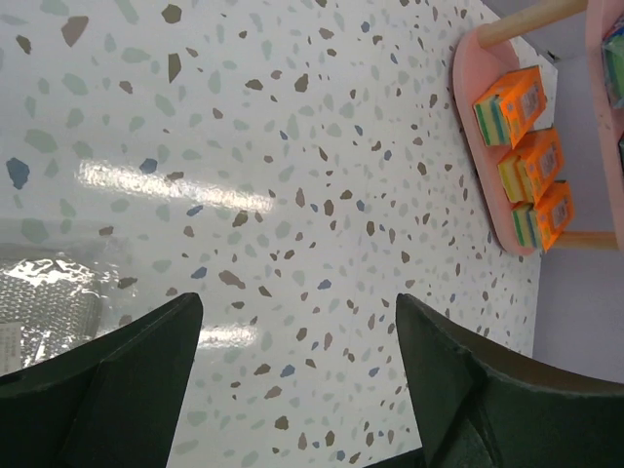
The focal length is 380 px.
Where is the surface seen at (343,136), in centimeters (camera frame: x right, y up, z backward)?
(3.0, 11.8, -44.7)

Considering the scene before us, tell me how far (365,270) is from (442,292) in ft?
0.553

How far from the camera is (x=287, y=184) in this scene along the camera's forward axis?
403 mm

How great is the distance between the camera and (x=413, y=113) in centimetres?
52.0

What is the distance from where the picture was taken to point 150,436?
10.1 centimetres

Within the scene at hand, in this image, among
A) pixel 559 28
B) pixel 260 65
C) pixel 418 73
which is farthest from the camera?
pixel 559 28

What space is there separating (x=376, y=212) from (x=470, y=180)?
0.712 feet

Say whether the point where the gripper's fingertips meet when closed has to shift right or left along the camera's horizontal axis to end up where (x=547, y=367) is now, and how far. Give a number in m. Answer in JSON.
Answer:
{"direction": "right", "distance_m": 0.057}

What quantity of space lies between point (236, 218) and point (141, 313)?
0.119m

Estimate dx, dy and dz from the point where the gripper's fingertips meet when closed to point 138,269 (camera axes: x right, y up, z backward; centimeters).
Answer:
(-14.3, -0.3, -17.1)

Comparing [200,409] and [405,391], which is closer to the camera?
[200,409]

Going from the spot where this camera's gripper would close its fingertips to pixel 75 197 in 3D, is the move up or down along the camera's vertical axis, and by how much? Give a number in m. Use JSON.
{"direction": "up", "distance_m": 0.055}

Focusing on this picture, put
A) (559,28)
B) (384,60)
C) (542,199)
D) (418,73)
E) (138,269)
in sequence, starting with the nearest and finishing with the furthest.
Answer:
(138,269)
(384,60)
(418,73)
(542,199)
(559,28)

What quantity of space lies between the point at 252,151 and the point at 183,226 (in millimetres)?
101

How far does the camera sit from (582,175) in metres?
0.758

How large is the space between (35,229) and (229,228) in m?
0.152

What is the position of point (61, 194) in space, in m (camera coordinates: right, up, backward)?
(-0.194, 0.032, -0.284)

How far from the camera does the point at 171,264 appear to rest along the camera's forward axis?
0.335 metres

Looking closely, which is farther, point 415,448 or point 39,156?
point 415,448

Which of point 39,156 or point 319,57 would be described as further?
point 319,57

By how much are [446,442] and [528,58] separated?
820 mm

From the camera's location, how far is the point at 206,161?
350 millimetres

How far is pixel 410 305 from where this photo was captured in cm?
12.7

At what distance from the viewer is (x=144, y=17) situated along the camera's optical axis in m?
0.314

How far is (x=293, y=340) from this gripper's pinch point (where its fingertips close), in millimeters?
282

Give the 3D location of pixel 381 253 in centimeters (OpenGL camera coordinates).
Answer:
(8.2, -2.2, -49.3)

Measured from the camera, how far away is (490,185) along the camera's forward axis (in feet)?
1.968
